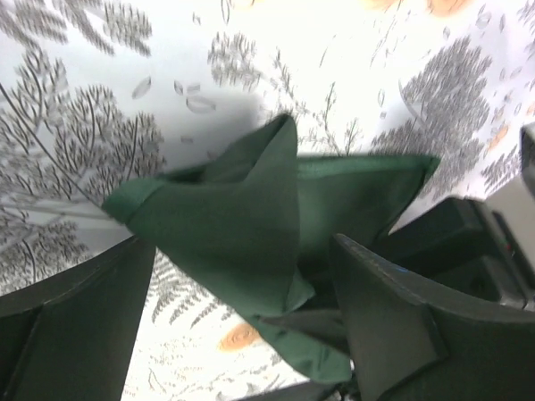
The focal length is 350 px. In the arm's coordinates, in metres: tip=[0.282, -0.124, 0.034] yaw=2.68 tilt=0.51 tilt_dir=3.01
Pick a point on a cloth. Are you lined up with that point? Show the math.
Cloth: pixel (102, 84)
Spot straight below the gripper: (239, 241)
Error right in the image ≈ -0.036 m
Error up in the image ≈ 0.069 m
Image right, in the arm's axes = (cos(yaw), sin(yaw)) = (cos(2.68), sin(2.68)) = (-0.895, 0.445)
Image up, in the arm's axes = (-sin(yaw), cos(yaw)) = (-0.445, -0.895)
Move = error right * image right + error up * image up = -0.036 * (-0.895, 0.445) + 0.069 * (-0.445, -0.895) = (0.002, -0.078) m
Target = tip + move = (0.282, -0.124) + (0.002, -0.078) = (0.284, -0.202) m
Distance to move = sqrt(0.002^2 + (-0.078)^2) = 0.078 m
Lined up (within 0.02 m)? 0.078 >= 0.02, so no
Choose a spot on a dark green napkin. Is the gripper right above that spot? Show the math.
Dark green napkin: pixel (246, 220)
Spot straight below the gripper: (239, 241)
Error right in the image ≈ -0.003 m
Error up in the image ≈ 0.024 m
Image right, in the arm's axes = (cos(yaw), sin(yaw)) = (cos(2.68), sin(2.68)) = (-0.895, 0.445)
Image up, in the arm's axes = (-sin(yaw), cos(yaw)) = (-0.445, -0.895)
Move = error right * image right + error up * image up = -0.003 * (-0.895, 0.445) + 0.024 * (-0.445, -0.895) = (-0.008, -0.023) m
Target = tip + move = (0.282, -0.124) + (-0.008, -0.023) = (0.274, -0.147) m
Distance to move = sqrt((-0.008)^2 + (-0.023)^2) = 0.024 m
Lined up (within 0.02 m)? 0.024 >= 0.02, so no
